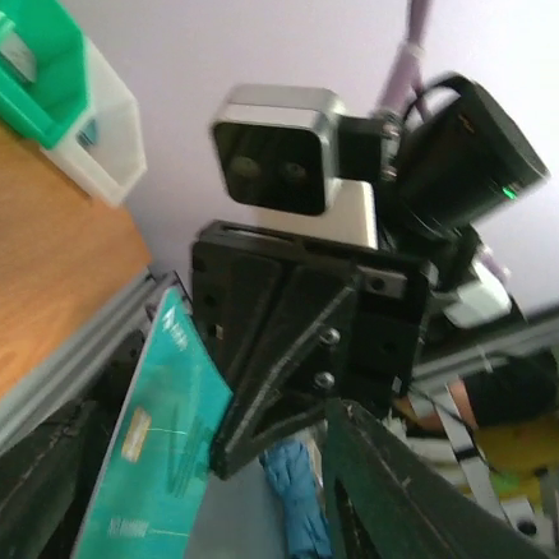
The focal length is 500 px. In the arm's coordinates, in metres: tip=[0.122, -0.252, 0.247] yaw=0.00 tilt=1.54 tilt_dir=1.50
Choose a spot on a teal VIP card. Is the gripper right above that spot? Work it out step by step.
Teal VIP card: at (152, 483)
Where the gripper would land: (142, 450)
Error right in the image ≈ 0.011 m
Error up in the image ≈ 0.001 m
Image right, in the arm's axes = (cos(yaw), sin(yaw)) = (cos(0.00), sin(0.00)) = (1.000, 0.000)
Image up, in the arm's axes = (-sin(yaw), cos(yaw)) = (0.000, 1.000)
Move = error right · image right + error up · image up = 0.011 · (1.000, 0.000) + 0.001 · (0.000, 1.000) = (0.011, 0.001) m
Goal = tip + move = (0.122, -0.252) + (0.011, 0.001) = (0.133, -0.251) m
Distance to move = √(0.011² + 0.001²) = 0.011 m
Lined up (within 0.02 m)? 0.011 < 0.02, so yes
